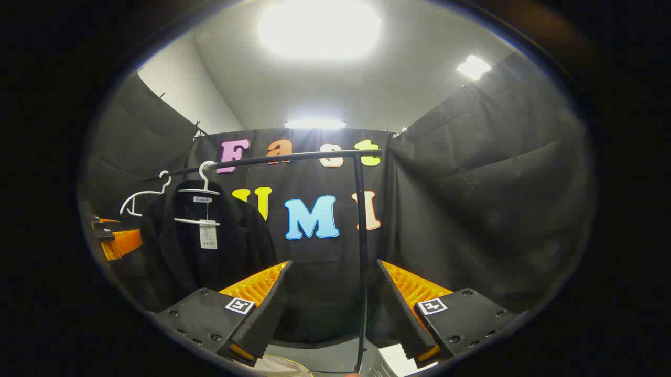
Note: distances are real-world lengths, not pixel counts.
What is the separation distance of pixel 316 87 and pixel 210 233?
8.162 feet

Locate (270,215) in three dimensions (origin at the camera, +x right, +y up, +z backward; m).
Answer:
(-0.431, -0.172, -1.024)

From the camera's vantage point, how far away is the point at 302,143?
1271 millimetres

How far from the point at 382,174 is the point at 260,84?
7.339ft

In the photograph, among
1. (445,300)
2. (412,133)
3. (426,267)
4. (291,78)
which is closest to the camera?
(445,300)

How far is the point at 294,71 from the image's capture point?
5.387 feet

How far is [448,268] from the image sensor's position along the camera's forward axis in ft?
1.948

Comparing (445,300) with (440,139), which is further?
(440,139)

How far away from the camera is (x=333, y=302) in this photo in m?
0.834

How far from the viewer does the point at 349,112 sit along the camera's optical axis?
2.645 m

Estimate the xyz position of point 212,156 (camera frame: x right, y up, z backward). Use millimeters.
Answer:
(-1035, 344, -1097)

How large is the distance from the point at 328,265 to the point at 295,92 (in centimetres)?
255.5

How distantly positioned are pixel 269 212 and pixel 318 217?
12.88 inches

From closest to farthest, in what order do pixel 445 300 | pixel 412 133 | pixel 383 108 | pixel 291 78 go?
pixel 445 300 < pixel 412 133 < pixel 291 78 < pixel 383 108

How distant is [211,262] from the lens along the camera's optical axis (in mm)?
329

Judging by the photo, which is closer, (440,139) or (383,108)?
(440,139)

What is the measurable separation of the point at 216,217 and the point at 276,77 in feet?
7.726

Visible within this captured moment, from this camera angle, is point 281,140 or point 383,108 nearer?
point 281,140

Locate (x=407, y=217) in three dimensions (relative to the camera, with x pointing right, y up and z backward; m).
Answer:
(0.432, -0.169, -0.955)

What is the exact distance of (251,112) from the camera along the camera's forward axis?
7.767 ft

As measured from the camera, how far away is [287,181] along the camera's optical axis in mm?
1125

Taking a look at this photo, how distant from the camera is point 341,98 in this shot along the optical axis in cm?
226.7

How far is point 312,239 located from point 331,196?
1.118 feet
